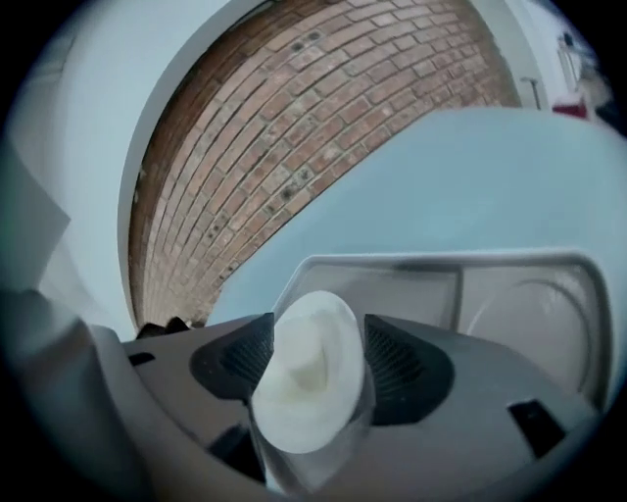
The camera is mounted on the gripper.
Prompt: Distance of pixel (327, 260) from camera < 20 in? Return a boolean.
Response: true

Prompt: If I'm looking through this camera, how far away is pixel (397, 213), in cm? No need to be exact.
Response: approx. 21 cm

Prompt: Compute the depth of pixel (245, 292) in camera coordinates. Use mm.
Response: approx. 442 mm

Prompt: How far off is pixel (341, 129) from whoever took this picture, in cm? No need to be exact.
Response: approx. 43 cm

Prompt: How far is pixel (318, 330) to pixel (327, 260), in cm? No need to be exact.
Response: approx. 10 cm

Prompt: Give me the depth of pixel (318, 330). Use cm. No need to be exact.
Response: approx. 15 cm

